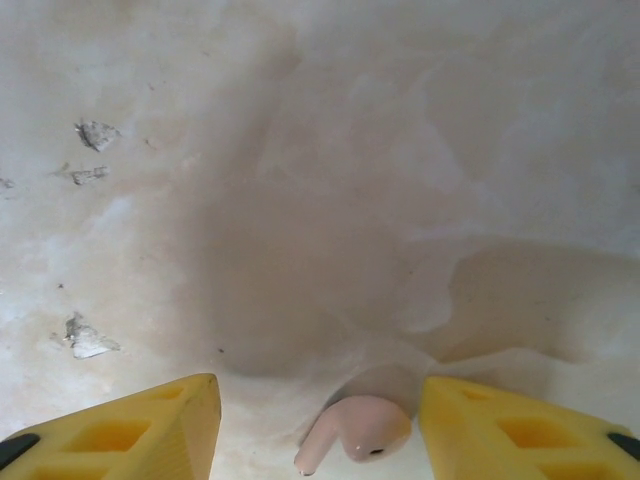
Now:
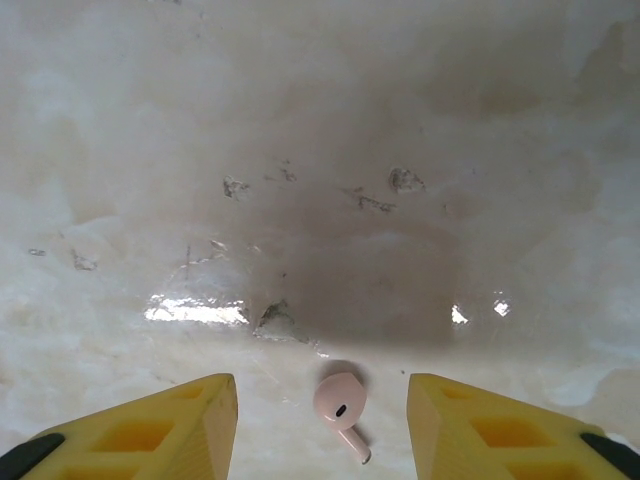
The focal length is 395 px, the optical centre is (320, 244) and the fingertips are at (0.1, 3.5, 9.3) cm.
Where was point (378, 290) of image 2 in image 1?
[145, 267]
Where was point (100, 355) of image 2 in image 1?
out of view
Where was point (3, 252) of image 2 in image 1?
out of view
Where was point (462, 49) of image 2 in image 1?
out of view
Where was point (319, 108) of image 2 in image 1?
out of view
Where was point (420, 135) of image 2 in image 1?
[80, 75]
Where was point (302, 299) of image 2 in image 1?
[89, 304]
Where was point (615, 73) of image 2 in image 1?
out of view
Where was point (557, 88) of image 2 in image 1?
out of view
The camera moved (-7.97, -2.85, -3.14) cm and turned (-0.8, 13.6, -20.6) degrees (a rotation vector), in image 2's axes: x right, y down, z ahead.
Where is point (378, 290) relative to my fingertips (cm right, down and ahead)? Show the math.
Same point in image 1: (145, 267)
Lens distortion: small
Without the rotation = (145, 267) rotated by (0.8, -13.6, 20.6) degrees = (24, 174)
Disparity in x = 24 - 378 = -354 px
Pixels from centre = 24 - 320 = -296 px
Depth = (focal length * move right - pixels from centre * move ahead) / disparity = (395 * (-7.97) - (-296) * (-3.14)) / (-354) = (-3148.15 - 929.44) / (-354) = -4077.59 / (-354) = 11.5 cm
Right of the camera = (x - centre x) * depth / focal length = (378 - 320) * 11.5 / 395 = 1.7 cm
Down from the camera = (y - centre y) * depth / focal length = (290 - 244) * 11.5 / 395 = 1.3 cm
From the fingertips = (right, down, depth) - fingertips = (1.7, 1.3, 11.5) - (0.1, 3.5, 9.3) = (1.6, -2.2, 2.2) cm
Between the fingers? no
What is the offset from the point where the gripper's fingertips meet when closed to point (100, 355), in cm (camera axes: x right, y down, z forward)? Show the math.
Same point in image 1: out of view, so can't triangulate
Depth by eye ~ 13.0 cm
Right of the camera = (x - centre x) * depth / focal length = (100 - 320) * 13.0 / 395 = -7.2 cm
Down from the camera = (y - centre y) * depth / focal length = (355 - 244) * 13.0 / 395 = 3.7 cm
From the fingertips = (right, down, depth) - fingertips = (-7.2, 3.7, 13.0) - (0.1, 3.5, 9.3) = (-7.3, 0.2, 3.7) cm
Between the fingers? no
